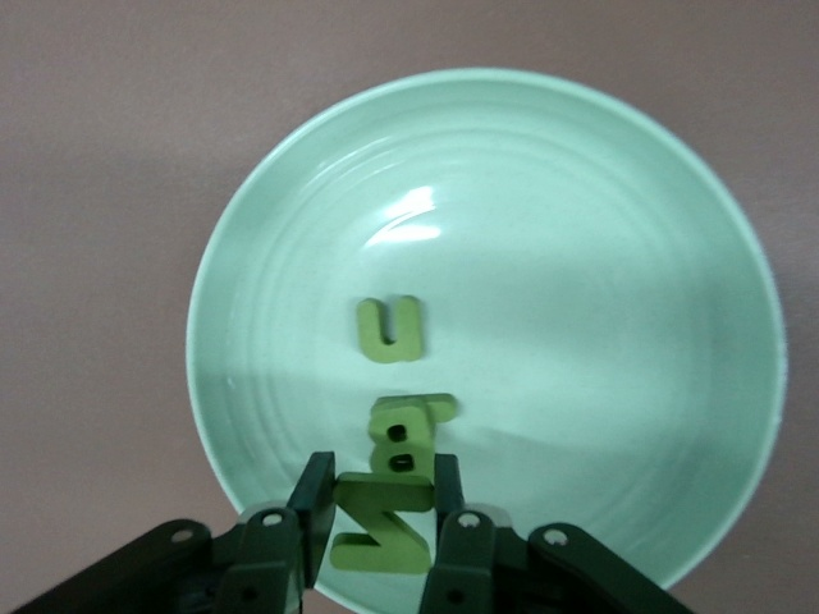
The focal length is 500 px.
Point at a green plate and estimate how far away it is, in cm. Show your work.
Location: (575, 256)
Opposite edges: (203, 260), (786, 364)
Size in pixels = sqrt((786 - 203)**2 + (364 - 260)**2) = 592 px
Real size ~ 19.2 cm
Distance from the camera = focal length * real size / size in pixels = 500 * 19.2 / 592 = 16.2 cm
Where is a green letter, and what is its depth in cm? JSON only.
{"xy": [379, 537], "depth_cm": 14.8}
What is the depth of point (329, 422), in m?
0.199
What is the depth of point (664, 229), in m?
0.165
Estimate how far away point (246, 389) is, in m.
0.192
